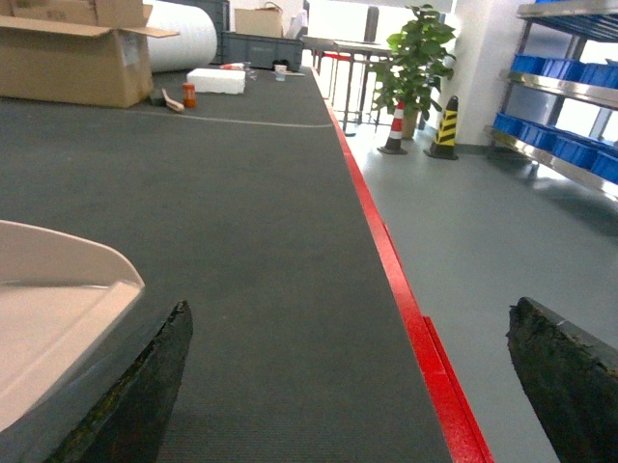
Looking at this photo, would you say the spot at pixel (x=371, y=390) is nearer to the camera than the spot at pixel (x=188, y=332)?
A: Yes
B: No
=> B
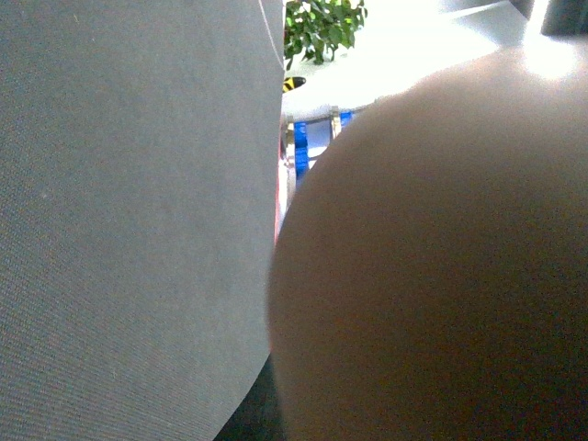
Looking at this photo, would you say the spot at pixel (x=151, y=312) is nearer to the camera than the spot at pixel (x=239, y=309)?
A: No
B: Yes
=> B
